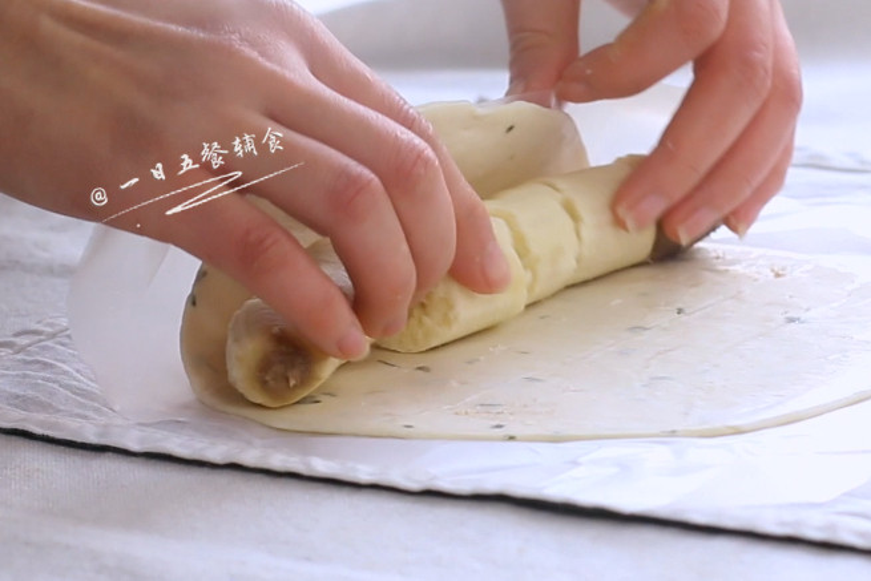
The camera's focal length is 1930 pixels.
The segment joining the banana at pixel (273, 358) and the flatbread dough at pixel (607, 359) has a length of 4 inches.
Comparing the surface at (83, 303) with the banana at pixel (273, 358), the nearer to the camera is the banana at pixel (273, 358).
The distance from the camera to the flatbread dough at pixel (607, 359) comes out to 21 inches.
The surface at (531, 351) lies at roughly 21 inches from the camera.
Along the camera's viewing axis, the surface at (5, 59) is 18 inches out.
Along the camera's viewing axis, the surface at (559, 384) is 20 inches out.
